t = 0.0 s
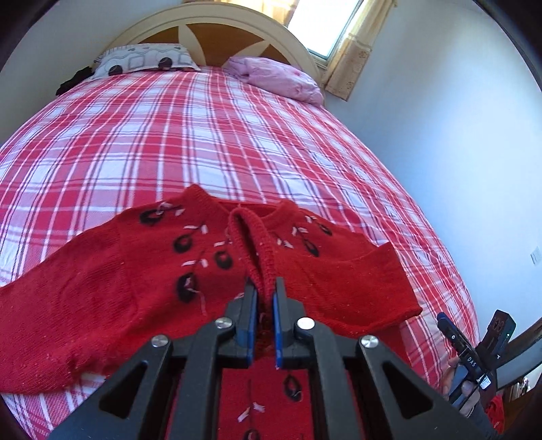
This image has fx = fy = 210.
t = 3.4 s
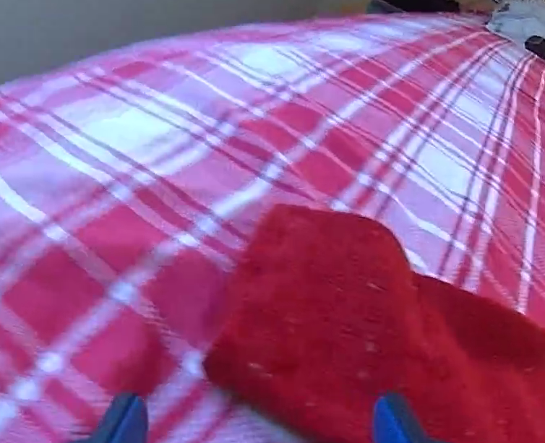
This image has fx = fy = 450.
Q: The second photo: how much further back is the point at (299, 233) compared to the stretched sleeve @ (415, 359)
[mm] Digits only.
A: 29
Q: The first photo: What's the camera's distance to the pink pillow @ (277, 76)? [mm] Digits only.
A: 929
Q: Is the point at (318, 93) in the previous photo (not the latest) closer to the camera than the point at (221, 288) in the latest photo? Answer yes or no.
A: no
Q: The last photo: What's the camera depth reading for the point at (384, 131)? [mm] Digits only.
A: 296
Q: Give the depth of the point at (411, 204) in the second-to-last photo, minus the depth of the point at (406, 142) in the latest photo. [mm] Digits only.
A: 351
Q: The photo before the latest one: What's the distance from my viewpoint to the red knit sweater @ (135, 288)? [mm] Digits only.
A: 167
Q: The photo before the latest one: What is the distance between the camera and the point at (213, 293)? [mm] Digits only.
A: 197
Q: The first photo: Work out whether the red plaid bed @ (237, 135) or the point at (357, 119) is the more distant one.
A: point at (357, 119)
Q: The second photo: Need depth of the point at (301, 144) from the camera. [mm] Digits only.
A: 248
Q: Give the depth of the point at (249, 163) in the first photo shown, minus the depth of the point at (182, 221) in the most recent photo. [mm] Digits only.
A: 210
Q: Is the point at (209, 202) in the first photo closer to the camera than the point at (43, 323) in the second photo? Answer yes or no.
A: no
